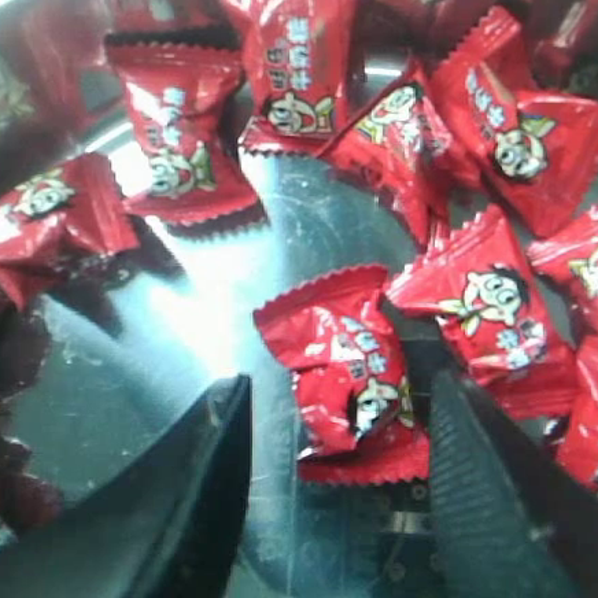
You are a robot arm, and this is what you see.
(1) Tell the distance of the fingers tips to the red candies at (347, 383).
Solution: 1.0 cm
